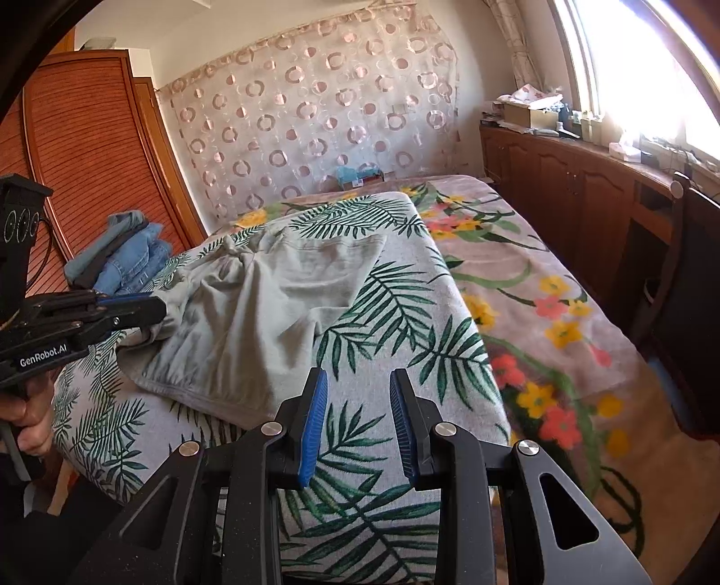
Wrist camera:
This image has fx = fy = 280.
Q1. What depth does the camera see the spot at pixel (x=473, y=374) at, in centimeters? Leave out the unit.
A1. 15.1

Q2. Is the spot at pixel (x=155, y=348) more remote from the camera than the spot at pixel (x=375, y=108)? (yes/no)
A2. No

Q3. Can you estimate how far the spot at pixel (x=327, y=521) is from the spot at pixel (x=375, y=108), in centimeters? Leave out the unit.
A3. 213.4

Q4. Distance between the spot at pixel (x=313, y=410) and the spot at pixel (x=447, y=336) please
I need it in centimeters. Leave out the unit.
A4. 11.5

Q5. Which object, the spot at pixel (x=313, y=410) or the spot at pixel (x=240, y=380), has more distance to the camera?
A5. spot at pixel (x=240, y=380)

